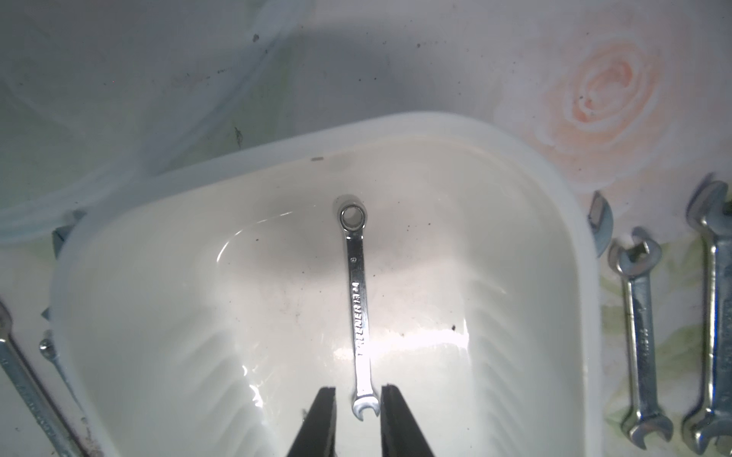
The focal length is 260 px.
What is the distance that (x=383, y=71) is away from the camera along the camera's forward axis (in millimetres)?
117

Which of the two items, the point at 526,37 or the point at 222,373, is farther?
the point at 222,373

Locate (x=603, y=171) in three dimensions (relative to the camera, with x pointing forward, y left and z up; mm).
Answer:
(122, -116, 31)

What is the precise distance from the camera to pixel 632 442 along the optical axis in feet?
0.503

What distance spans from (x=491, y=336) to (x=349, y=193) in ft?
0.350

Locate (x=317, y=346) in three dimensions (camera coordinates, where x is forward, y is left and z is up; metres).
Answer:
(0.148, 0.024, -0.057)

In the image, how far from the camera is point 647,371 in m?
0.143

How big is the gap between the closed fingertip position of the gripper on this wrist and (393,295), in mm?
53

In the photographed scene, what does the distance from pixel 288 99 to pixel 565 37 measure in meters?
0.124

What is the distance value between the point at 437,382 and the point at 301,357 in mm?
81

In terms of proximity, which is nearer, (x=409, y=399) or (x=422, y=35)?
(x=422, y=35)

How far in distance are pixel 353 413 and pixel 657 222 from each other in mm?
187

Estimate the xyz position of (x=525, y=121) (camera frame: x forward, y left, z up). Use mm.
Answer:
(119, -77, 51)

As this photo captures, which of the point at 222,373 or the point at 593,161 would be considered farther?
the point at 222,373

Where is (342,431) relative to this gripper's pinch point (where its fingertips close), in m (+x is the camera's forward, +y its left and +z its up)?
(0.065, 0.011, -0.061)

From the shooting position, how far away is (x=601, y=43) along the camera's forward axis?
0.110 m

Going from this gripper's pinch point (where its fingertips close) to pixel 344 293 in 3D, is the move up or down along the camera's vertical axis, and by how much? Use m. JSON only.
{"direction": "up", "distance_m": 0.023}

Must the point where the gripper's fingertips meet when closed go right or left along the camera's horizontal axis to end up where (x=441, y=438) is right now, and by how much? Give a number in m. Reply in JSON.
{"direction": "right", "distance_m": 0.051}

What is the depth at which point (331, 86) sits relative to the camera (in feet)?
0.391

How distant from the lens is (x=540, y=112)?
4.63 inches

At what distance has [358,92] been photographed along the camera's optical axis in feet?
0.391

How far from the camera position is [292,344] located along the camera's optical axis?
149mm

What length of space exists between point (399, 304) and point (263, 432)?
0.118 meters

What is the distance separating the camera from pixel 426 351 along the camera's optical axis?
0.146 metres

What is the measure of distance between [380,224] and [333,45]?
0.263ft
